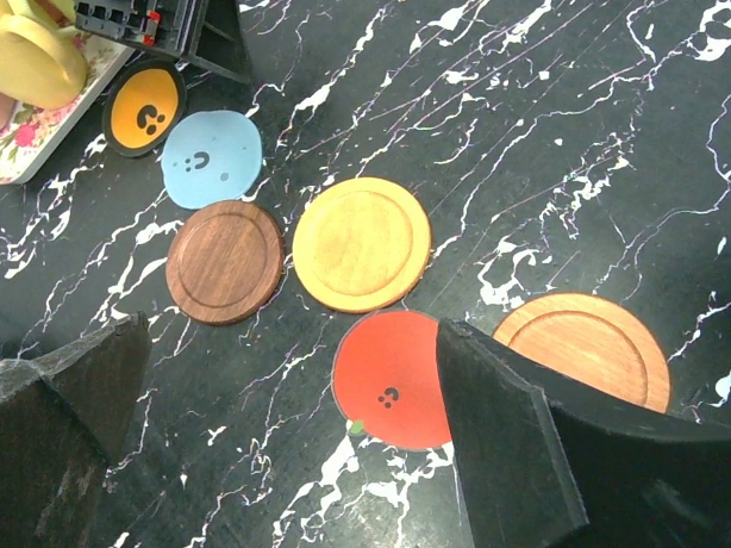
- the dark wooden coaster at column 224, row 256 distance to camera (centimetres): 36
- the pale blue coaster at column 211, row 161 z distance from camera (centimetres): 39
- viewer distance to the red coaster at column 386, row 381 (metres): 0.31
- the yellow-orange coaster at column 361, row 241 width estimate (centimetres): 9
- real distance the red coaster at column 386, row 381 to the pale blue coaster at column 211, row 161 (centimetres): 21
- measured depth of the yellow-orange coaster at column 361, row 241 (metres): 0.33
